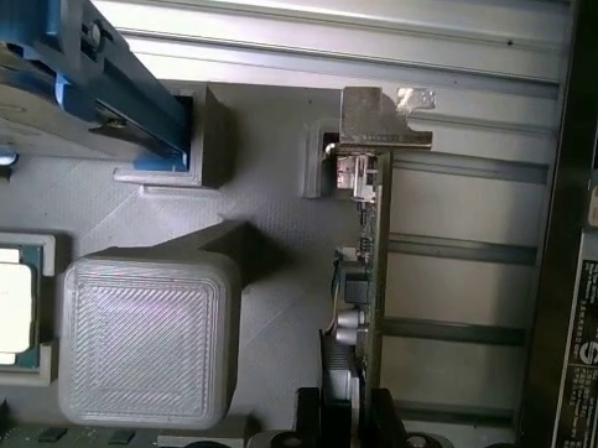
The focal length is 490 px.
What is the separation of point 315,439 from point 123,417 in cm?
3.9

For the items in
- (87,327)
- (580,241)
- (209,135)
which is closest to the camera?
(87,327)

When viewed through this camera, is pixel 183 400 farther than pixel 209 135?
No

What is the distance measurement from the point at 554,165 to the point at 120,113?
18.2cm

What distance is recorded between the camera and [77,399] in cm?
8.1

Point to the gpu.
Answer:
[367, 235]

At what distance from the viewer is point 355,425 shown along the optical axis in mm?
121

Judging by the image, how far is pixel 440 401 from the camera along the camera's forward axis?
0.232 m

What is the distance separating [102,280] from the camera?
0.263 ft

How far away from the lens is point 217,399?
0.269 ft

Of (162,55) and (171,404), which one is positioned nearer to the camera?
(171,404)

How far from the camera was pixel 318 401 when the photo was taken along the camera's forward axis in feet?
0.398

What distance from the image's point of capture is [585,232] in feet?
0.691

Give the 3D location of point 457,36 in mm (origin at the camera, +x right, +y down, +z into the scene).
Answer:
(74, -88, 225)

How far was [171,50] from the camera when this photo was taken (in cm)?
22.3

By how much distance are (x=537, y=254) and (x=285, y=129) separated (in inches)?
5.00

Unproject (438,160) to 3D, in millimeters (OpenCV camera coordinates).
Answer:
(66, -30, 228)

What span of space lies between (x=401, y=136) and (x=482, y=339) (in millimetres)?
152

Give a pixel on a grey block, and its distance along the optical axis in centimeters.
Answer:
[150,333], 8.0 centimeters
